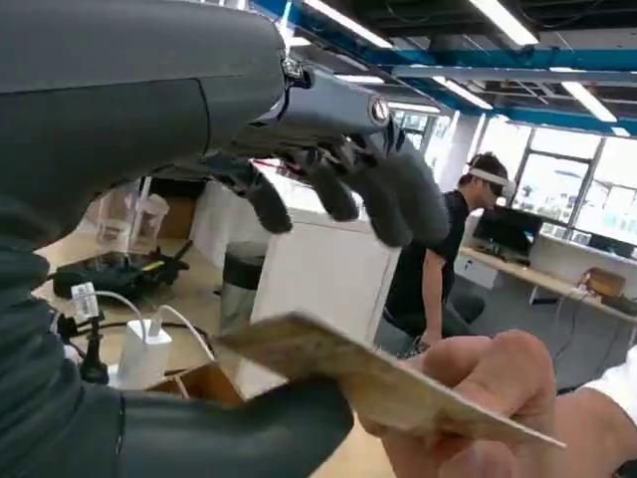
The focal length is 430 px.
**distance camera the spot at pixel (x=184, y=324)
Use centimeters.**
approx. 65.5 centimeters

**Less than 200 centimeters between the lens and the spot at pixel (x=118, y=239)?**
yep

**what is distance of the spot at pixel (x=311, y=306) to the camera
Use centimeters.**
approx. 51.1 centimeters

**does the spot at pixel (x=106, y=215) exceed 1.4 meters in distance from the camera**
nope

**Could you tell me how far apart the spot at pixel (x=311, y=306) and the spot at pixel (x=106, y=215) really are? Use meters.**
approx. 0.508 meters

